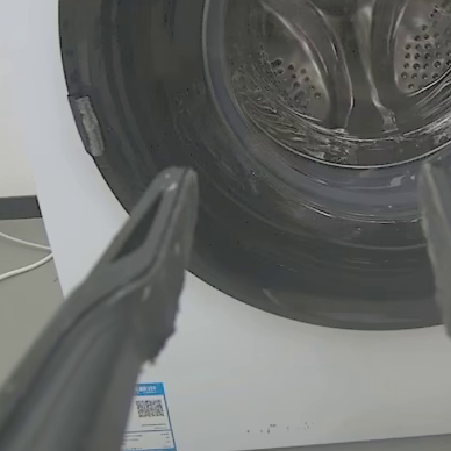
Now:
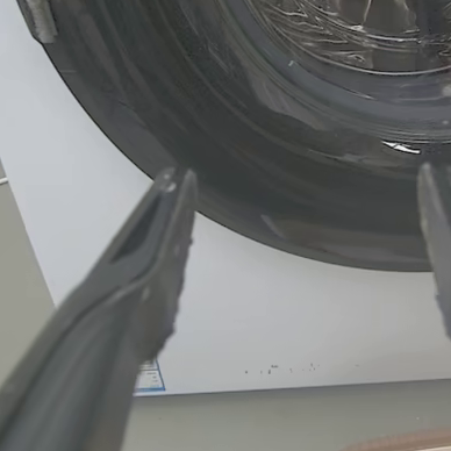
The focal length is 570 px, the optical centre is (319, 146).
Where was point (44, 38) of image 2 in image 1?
[95, 153]
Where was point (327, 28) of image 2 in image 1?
[309, 132]
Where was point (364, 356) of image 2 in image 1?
[352, 414]
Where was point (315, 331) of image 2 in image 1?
[308, 391]
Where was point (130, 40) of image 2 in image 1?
[158, 151]
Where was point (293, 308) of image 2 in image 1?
[288, 369]
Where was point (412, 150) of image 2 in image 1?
[377, 229]
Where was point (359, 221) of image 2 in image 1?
[337, 288]
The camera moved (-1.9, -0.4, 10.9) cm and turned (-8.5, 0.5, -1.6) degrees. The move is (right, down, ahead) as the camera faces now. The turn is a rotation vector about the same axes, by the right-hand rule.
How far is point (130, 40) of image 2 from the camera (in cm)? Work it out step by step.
Same point in image 1: (158, 151)
Lens distortion: small
Corrected for the turn = (158, 151) rotated by (8.5, -0.5, 1.6) degrees = (152, 61)
Parallax in x = 152 − 130 = 22 px
Pixels from centre = 152 − 319 = -167 px
Depth = (focal length × move right − pixels from centre × move ahead) ÷ parallax = (570 × (-1.9) − (-167) × 10.9) ÷ 22 = (-1083 − (-1820.3)) ÷ 22 = 737.3 ÷ 22 = 33.5 cm
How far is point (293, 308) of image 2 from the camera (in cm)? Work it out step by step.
Same point in image 1: (288, 369)
Lens distortion: small
Corrected for the turn = (288, 369) rotated by (8.5, -0.5, 1.6) degrees = (280, 275)
Parallax in y = 275 − 308 = -33 px
Pixels from centre = 275 − 146 = 129 px
Depth = (focal length × move down − pixels from centre × move ahead) ÷ parallax = (570 × (-0.4) − 129 × 10.9) ÷ (-33) = (-228 − 1406.1) ÷ (-33) = -1634.1 ÷ (-33) = 49.5 cm
